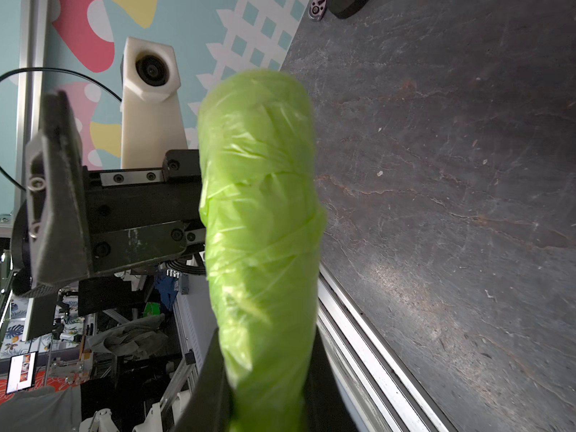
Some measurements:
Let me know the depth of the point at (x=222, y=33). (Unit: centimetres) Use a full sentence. The point at (x=222, y=33) sits 48.3 centimetres from the camera.
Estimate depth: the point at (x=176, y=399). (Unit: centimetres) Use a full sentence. The camera is separated from the point at (x=176, y=399) by 70.8 centimetres.
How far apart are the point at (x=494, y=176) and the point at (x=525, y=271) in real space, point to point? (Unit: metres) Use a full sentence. The point at (x=494, y=176) and the point at (x=525, y=271) are 0.087 metres apart.
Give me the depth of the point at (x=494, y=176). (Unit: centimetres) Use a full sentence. Along the camera's viewing axis, the point at (x=494, y=176) is 26.6 centimetres out.
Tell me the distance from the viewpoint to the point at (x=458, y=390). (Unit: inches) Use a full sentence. Relative to the camera, the point at (x=458, y=390) sits at a depth of 10.6 inches.
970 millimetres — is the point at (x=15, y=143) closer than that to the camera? yes
